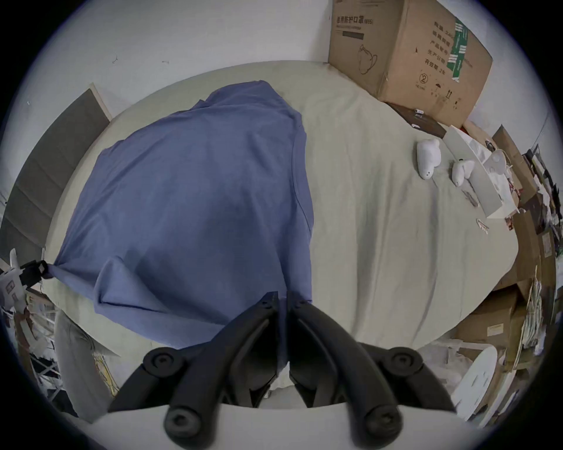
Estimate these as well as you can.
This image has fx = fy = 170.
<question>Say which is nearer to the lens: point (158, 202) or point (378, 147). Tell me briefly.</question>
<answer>Point (158, 202), I think.</answer>
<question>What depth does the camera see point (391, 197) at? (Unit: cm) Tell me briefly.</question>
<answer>I'd say 20 centimetres.</answer>
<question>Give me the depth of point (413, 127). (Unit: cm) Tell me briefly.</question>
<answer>30 centimetres from the camera.</answer>
